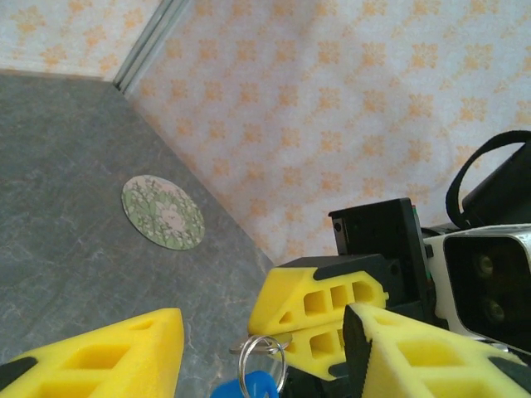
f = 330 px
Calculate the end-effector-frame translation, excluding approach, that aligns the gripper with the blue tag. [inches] 0.1 in to the left / 1.8 in down
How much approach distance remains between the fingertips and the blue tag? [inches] 0.5 in
